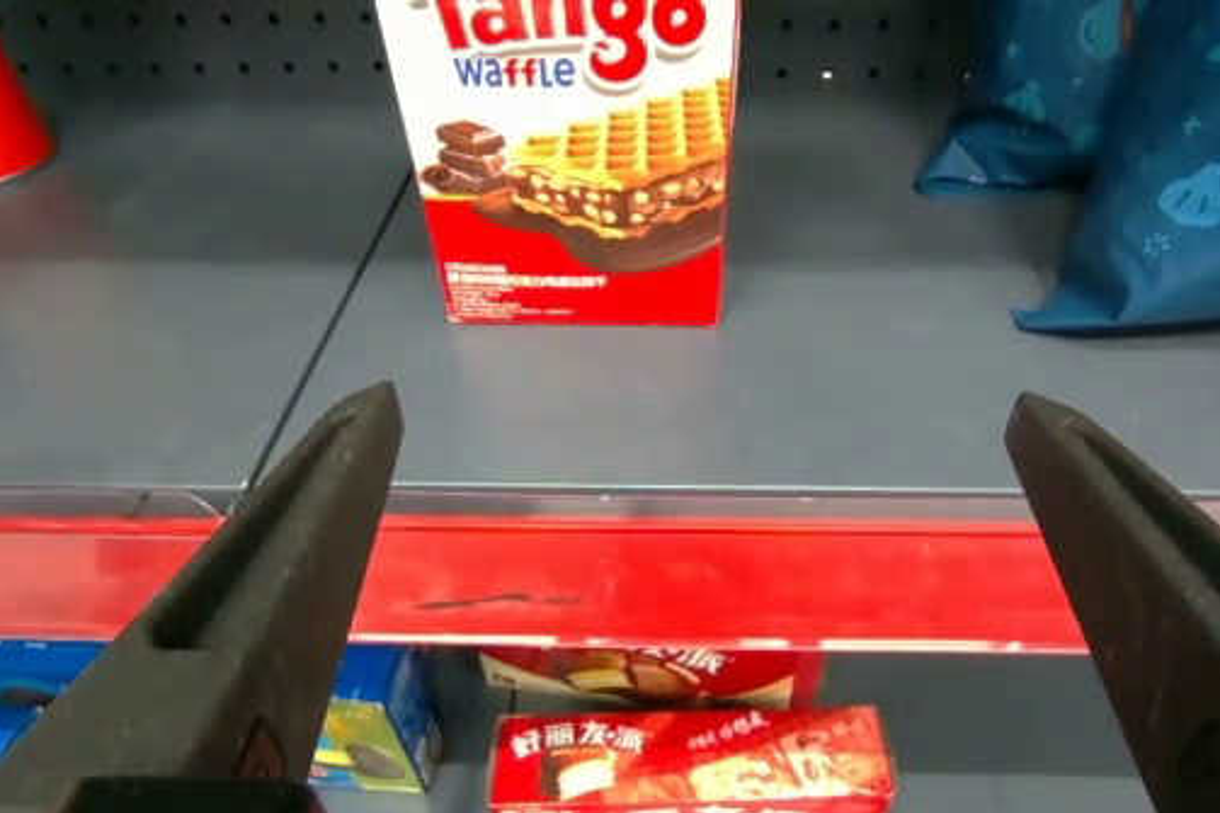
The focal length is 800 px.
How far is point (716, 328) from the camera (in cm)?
28.8
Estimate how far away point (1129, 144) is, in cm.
27.1
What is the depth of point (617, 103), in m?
0.23
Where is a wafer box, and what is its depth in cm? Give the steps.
Location: (563, 93)
Opposite edges: (413, 162), (728, 162)
Size in the image = 728 − 413 = 315 px
Real size ≈ 9.7 cm
Depth = focal length × real size ÷ size in the image = 800 × 9.7 ÷ 315 = 24.6 cm
